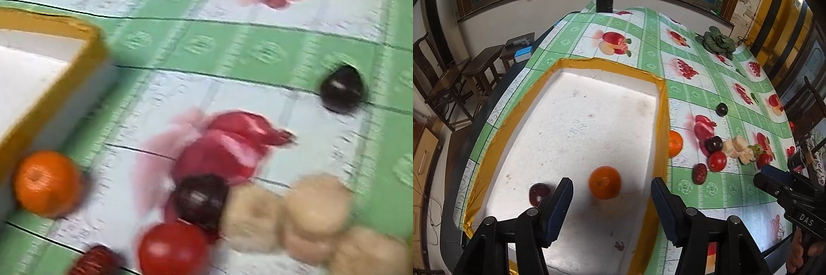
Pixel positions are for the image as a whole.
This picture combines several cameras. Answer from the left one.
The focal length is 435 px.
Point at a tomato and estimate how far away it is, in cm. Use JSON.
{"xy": [173, 254], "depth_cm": 18.1}
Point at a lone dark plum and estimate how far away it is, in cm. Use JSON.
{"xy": [343, 89], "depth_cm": 21.9}
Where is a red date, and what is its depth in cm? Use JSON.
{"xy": [97, 268], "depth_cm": 19.4}
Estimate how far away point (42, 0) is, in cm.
36.2
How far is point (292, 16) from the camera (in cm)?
28.7
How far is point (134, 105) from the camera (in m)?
0.273
